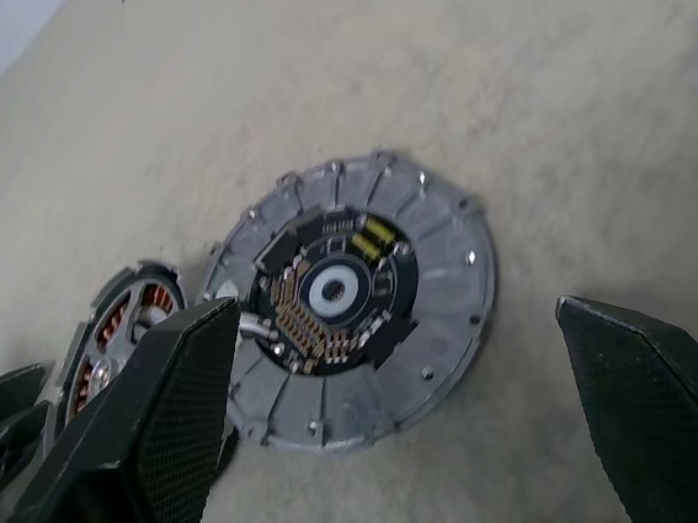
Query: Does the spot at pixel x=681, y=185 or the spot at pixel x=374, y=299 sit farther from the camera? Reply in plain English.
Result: The spot at pixel x=374, y=299 is farther.
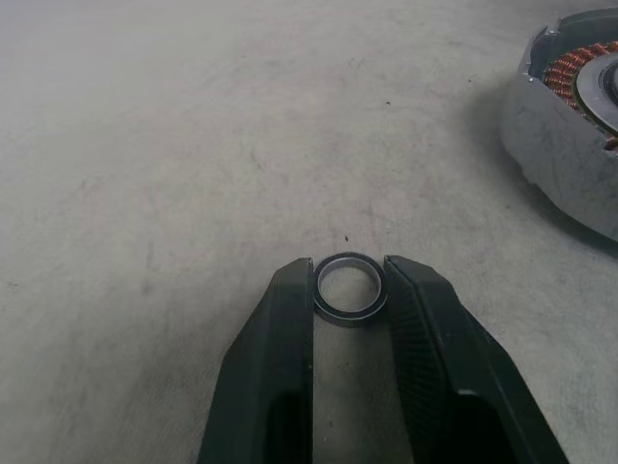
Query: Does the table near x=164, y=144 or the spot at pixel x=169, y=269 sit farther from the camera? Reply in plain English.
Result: The table near x=164, y=144 is farther.
